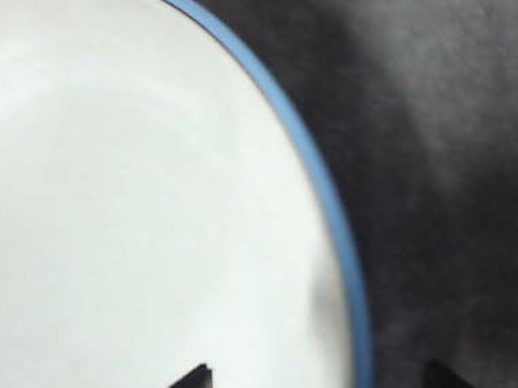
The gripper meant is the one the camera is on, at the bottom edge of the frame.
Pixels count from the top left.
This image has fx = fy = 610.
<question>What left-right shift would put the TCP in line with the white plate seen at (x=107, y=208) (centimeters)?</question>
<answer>Left by 6.1 cm</answer>
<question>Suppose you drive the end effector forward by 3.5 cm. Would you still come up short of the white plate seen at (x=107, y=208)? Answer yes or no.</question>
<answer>Yes</answer>
